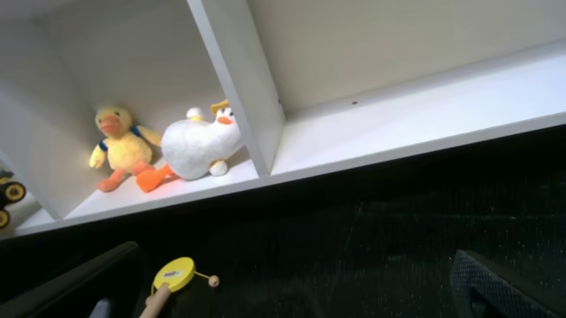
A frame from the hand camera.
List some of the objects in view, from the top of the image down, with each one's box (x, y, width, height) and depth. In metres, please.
1. white duck plush toy: [136, 100, 105, 93], 0.343 m
2. yellow duck plush toy: [89, 105, 72, 87], 0.446 m

